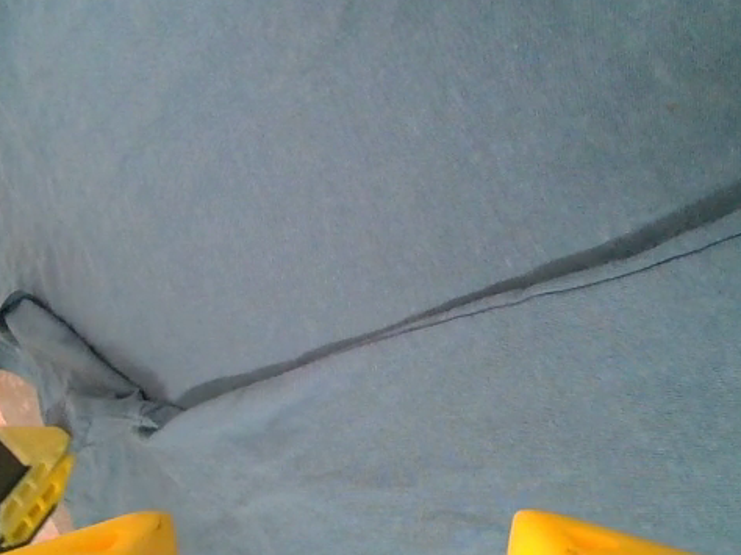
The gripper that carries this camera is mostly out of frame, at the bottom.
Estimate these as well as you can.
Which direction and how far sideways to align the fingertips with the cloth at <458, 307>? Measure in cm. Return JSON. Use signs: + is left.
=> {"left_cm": -3.6}
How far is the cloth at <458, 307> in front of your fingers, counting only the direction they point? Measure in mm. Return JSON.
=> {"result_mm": 98}
